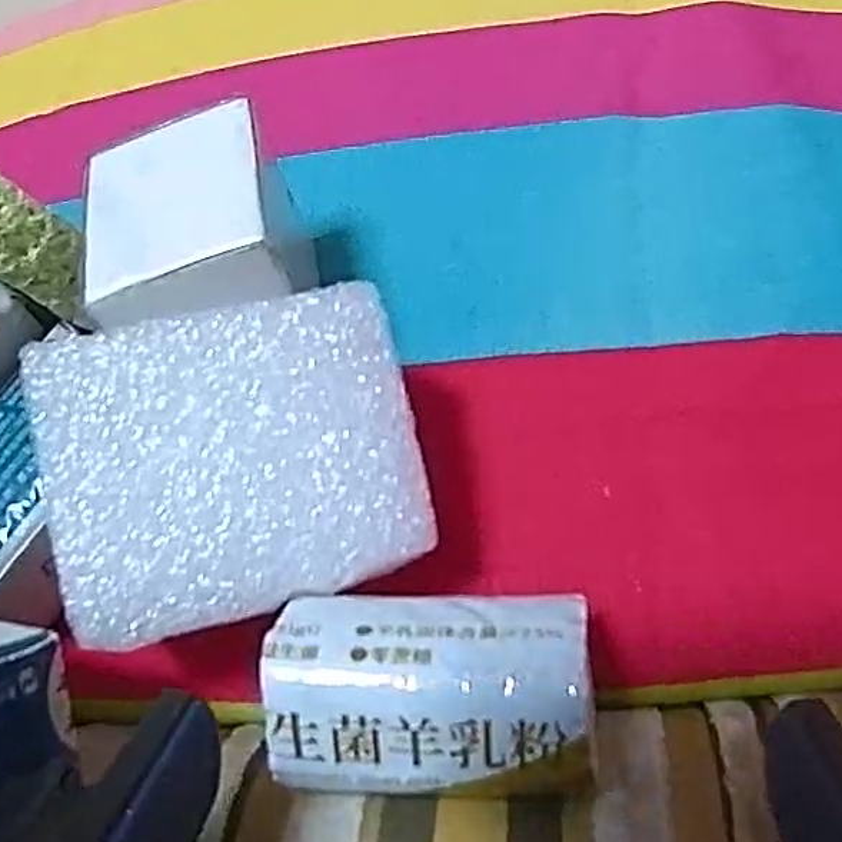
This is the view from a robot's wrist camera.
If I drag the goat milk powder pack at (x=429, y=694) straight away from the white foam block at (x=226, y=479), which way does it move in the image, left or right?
Right.
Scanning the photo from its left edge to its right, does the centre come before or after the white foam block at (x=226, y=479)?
After.
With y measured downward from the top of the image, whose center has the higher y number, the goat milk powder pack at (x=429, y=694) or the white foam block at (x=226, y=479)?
The goat milk powder pack.
